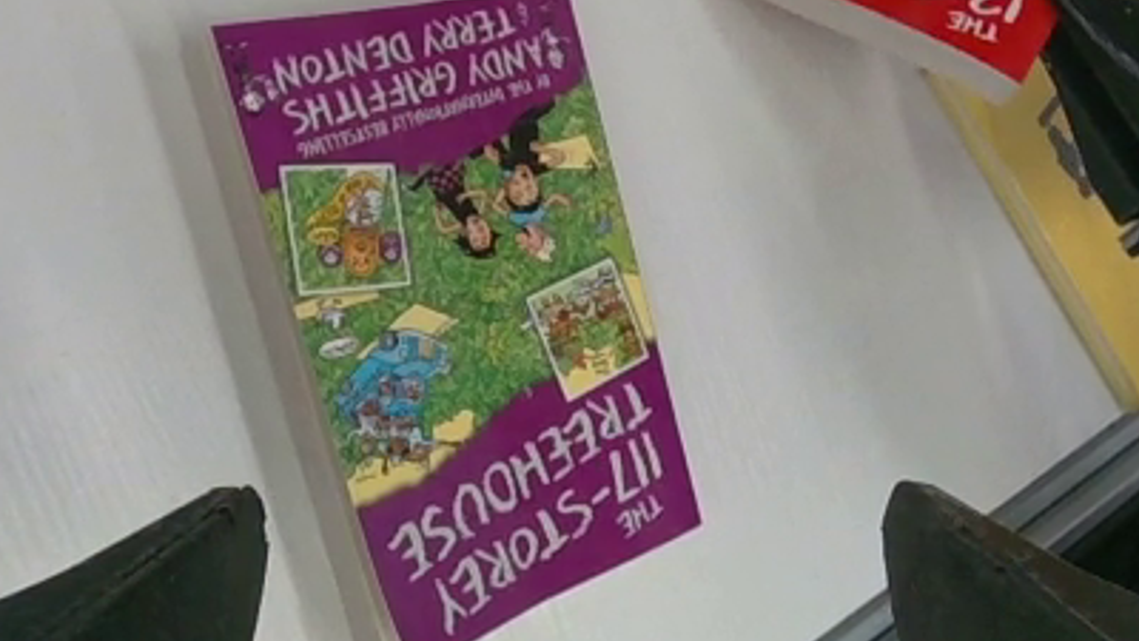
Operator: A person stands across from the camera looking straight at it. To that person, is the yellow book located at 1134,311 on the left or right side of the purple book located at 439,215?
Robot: Left.
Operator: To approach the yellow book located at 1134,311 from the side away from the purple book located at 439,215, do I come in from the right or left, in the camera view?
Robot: Right.
